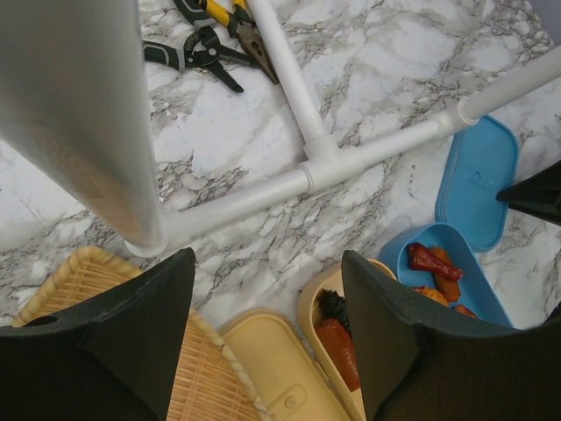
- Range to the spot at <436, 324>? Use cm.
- It's about 7.2 centimetres away.
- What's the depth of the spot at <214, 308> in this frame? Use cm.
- Approximately 32.4 centimetres.
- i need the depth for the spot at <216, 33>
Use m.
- 0.359 metres, roughly.
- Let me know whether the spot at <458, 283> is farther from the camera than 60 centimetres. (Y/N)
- N
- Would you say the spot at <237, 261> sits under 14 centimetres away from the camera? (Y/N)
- N
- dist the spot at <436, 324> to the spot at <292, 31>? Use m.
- Estimated: 0.402 metres.
